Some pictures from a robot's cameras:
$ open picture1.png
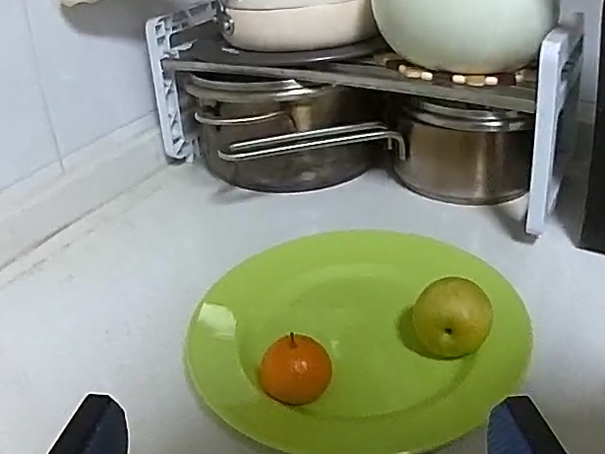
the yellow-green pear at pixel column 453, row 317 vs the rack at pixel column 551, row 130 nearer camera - the yellow-green pear
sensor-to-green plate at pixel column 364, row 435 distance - 12.3 inches
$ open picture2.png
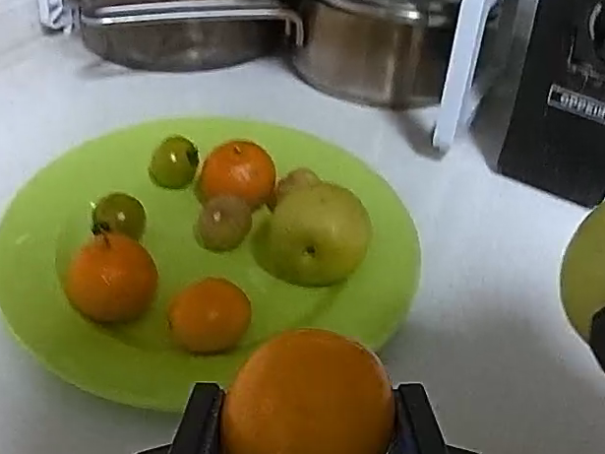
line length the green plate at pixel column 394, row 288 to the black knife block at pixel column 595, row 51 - 8.0 inches
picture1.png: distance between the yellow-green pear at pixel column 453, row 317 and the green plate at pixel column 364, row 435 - 3.5 inches
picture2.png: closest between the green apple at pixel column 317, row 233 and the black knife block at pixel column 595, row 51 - the green apple
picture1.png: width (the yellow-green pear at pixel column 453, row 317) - 2.0 inches
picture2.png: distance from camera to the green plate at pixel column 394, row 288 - 11.4 inches
